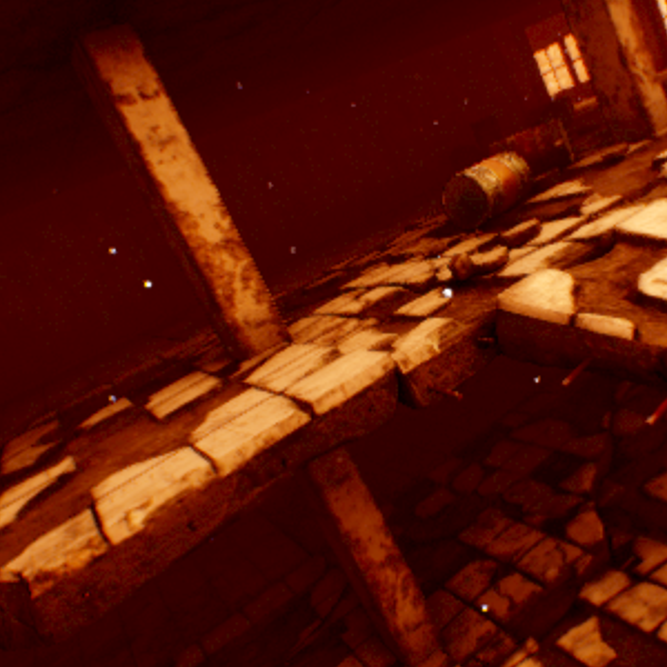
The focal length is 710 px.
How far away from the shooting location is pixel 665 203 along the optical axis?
4.43 metres

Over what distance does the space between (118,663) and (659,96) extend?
9.01 m

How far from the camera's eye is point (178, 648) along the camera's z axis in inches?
339

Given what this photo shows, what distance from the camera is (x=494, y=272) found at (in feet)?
16.0

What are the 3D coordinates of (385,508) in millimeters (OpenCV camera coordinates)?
(752, 2249, 9341)

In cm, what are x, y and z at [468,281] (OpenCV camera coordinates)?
(101, -39, 507)

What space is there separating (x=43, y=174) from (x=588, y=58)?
280 inches

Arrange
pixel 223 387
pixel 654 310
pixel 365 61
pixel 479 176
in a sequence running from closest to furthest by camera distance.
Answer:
pixel 654 310
pixel 223 387
pixel 479 176
pixel 365 61

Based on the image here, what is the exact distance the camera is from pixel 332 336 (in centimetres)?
534

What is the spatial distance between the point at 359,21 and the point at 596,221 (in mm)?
5366

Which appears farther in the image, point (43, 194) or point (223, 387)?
point (43, 194)

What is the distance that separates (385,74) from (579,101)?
897 centimetres

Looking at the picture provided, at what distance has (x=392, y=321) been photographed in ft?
16.8

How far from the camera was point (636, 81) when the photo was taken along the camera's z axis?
23.6ft

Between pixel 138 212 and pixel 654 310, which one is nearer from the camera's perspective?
pixel 654 310

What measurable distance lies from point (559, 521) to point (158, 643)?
4.96 meters

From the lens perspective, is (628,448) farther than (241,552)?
No

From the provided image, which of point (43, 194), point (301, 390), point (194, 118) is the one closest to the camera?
point (301, 390)

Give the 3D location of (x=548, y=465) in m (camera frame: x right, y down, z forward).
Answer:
(2.66, 1.60, 8.46)

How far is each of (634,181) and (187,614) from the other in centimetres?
730

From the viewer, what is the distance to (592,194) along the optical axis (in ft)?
19.4

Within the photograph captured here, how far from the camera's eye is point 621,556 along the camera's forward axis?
664 centimetres

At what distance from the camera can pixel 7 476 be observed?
590 cm
